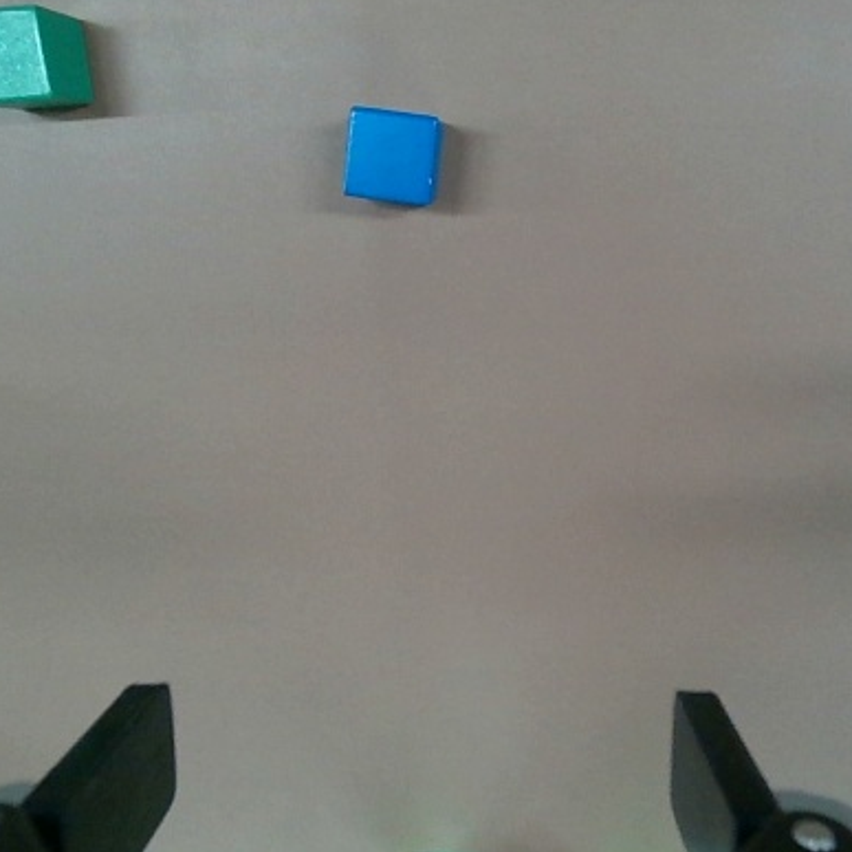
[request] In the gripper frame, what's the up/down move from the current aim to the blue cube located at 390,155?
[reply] Nudge it 16.2 cm up.
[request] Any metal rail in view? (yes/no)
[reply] no
